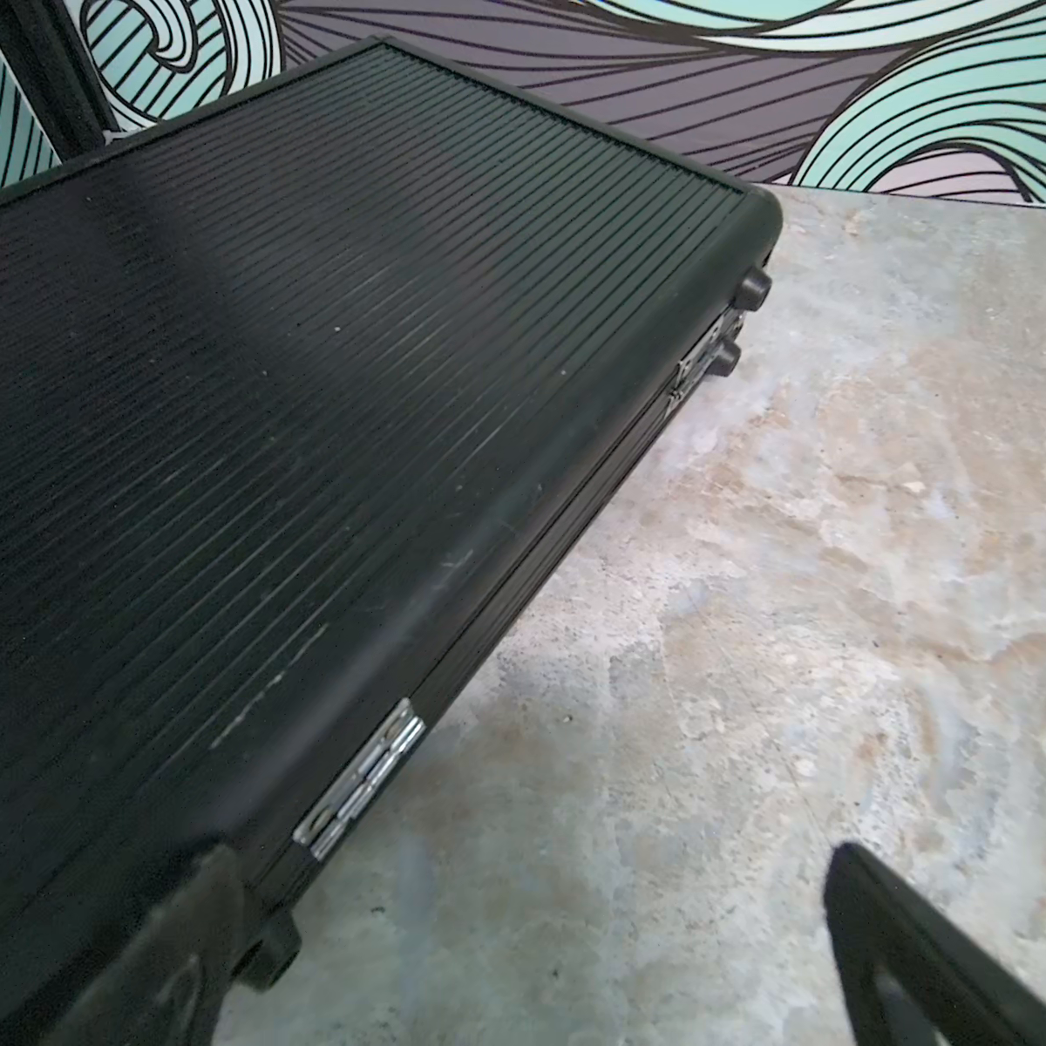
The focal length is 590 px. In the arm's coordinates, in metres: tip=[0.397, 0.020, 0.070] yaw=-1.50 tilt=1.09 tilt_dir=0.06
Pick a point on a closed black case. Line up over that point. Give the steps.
Closed black case: at (153, 451)
Going straight down, the gripper lands at: (521, 906)
Error right in the image ≈ -0.093 m
Error up in the image ≈ 0.086 m
Image right, in the arm's axes = (cos(yaw), sin(yaw)) = (cos(-1.50), sin(-1.50)) = (0.071, -0.997)
Image up, in the arm's axes = (-sin(yaw), cos(yaw)) = (0.997, 0.071)
Move = error right × image right + error up × image up = -0.093 × (0.071, -0.997) + 0.086 × (0.997, 0.071) = (0.079, 0.099) m
Target = tip + move = (0.397, 0.020) + (0.079, 0.099) = (0.476, 0.119) m
Length of the move = √(0.079² + 0.099²) = 0.127 m
Already lined up (within 0.02 m)? 0.127 ≥ 0.02, so no
